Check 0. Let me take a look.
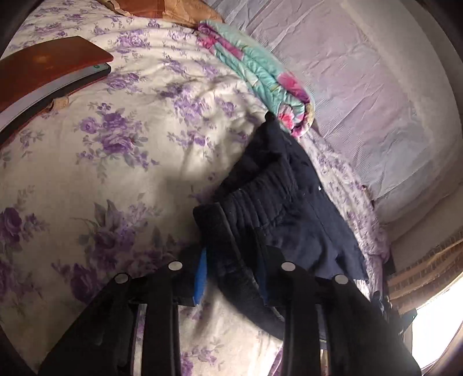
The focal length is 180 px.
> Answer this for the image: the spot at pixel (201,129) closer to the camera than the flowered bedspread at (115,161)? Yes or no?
No.
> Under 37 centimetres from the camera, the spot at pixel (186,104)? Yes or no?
Yes.
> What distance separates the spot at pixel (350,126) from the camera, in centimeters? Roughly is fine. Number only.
65
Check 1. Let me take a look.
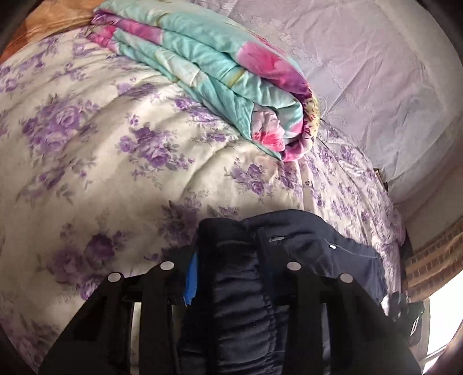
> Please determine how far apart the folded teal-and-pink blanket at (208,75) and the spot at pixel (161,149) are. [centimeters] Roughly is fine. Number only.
12
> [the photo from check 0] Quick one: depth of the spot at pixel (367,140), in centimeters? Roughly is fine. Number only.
63
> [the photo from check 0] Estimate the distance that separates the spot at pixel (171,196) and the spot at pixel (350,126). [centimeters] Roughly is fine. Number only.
86
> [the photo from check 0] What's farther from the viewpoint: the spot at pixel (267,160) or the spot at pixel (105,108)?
spot at pixel (267,160)
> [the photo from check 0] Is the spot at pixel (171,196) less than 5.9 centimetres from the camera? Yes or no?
No.
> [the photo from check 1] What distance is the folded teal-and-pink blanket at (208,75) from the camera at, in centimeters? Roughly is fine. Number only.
18
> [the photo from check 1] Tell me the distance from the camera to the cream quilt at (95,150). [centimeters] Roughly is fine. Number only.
9
